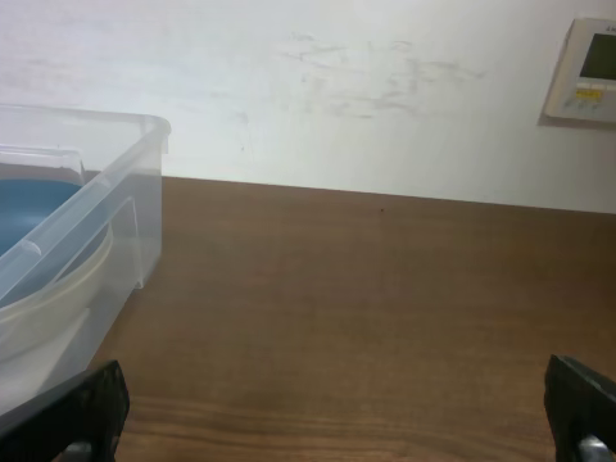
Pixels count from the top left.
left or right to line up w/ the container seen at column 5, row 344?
Left.
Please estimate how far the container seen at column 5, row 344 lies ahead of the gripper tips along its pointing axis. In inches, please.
3.0 in.
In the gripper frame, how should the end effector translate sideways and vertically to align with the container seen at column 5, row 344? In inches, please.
Left: 5.8 in, down: 2.2 in.
